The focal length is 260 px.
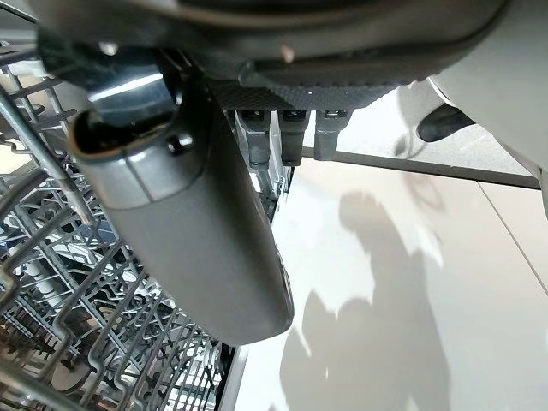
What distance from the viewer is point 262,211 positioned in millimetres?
70

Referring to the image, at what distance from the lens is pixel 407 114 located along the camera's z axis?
28.03 inches

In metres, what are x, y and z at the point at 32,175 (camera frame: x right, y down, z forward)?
(-0.108, -0.017, 0.116)

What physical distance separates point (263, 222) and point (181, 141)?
1.23 inches

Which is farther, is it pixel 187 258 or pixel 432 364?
pixel 432 364

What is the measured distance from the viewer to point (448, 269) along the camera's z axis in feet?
1.514

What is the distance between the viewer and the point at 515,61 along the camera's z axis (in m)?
0.115

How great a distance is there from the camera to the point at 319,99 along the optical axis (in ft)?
0.238

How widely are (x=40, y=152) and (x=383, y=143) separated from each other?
2.649ft

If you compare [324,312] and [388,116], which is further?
[388,116]

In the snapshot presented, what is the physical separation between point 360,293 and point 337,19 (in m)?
0.438

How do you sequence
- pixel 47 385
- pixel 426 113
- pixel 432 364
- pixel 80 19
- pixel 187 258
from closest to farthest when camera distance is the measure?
1. pixel 80 19
2. pixel 187 258
3. pixel 47 385
4. pixel 432 364
5. pixel 426 113

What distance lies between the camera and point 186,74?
1.92 inches

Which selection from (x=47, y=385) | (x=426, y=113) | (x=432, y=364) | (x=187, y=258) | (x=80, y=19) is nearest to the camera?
(x=80, y=19)

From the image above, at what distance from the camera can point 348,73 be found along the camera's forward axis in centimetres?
5.1

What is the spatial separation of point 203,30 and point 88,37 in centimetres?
1.7

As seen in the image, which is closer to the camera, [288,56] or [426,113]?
[288,56]

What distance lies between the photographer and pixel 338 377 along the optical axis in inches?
12.72

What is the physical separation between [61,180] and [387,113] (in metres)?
0.783

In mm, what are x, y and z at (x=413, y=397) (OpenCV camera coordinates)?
(163, 213, 304)

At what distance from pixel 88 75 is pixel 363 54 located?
4.8 centimetres

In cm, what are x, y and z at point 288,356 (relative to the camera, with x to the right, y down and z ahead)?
(1.9, 18.7, 34.5)

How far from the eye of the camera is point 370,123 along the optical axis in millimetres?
754
